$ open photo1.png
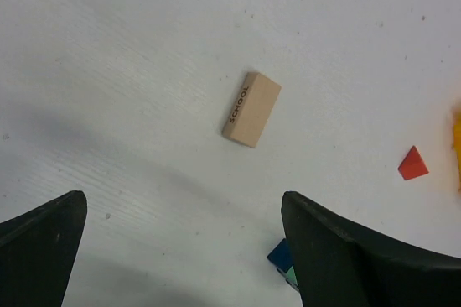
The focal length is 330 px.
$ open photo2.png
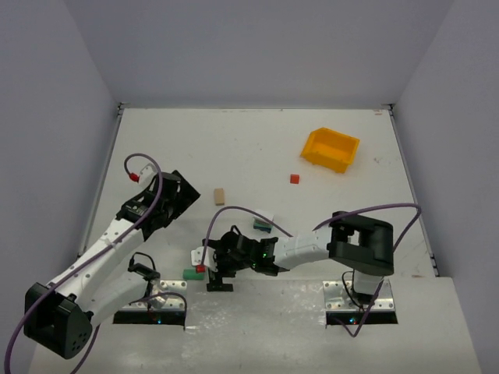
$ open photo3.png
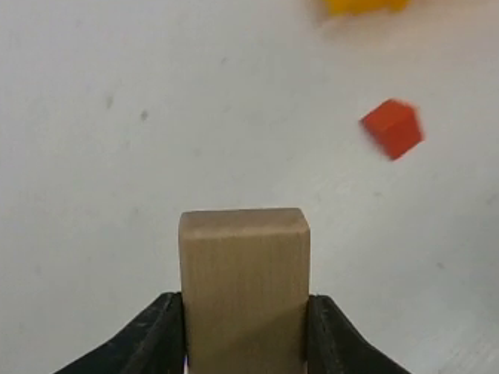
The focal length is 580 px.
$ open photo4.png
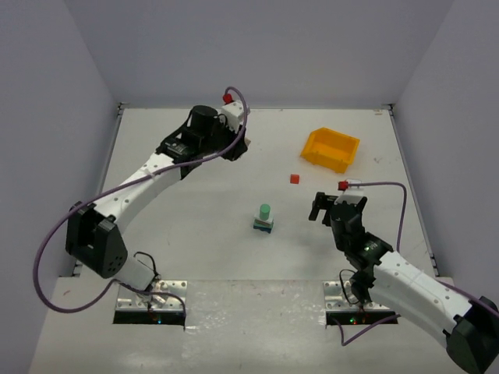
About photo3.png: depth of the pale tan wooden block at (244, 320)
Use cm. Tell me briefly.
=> I'd say 14 cm.
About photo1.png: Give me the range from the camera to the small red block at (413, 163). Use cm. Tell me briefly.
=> It's 41 cm away.
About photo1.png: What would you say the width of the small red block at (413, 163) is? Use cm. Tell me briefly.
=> Around 3 cm across.
